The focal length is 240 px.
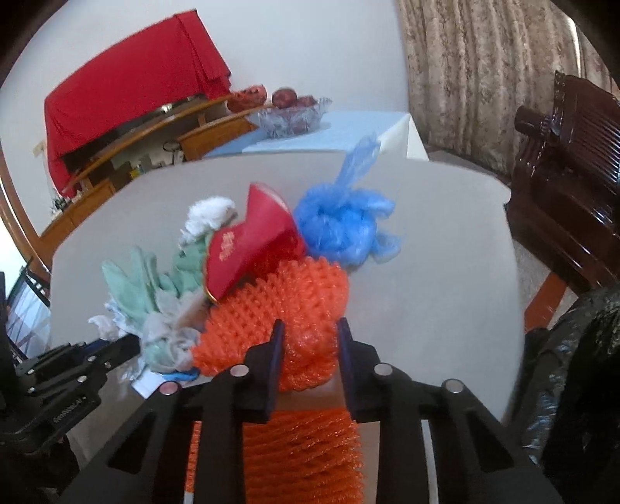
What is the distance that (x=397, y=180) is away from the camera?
0.31 metres

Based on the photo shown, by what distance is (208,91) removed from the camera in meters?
0.97

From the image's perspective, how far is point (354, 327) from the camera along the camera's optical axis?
6.35 inches

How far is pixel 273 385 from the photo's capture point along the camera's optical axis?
7.7 cm

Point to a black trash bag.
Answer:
(581,380)

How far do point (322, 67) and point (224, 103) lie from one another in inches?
34.03

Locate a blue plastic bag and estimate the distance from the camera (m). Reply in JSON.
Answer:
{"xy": [341, 229], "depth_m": 0.186}

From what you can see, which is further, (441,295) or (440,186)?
(440,186)

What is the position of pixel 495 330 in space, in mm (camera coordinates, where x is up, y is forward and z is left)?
(-48, 129, -134)

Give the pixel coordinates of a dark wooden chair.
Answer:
(570,163)

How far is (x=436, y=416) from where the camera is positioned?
60 millimetres

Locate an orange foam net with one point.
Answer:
(287, 310)

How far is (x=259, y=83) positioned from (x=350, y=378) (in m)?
1.83

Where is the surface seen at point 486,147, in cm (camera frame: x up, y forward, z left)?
(93.6, 133.8, -140.1)

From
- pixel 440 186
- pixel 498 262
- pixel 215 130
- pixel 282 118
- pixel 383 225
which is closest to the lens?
pixel 498 262

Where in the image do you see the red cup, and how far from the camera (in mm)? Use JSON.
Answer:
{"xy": [248, 244], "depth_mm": 149}

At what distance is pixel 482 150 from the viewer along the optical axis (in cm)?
139.4

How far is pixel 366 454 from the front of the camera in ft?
0.32

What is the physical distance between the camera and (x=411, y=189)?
0.28 meters

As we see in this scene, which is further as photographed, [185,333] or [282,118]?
[282,118]

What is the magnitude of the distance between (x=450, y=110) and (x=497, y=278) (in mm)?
2125

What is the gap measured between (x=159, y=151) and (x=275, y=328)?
5.691 ft
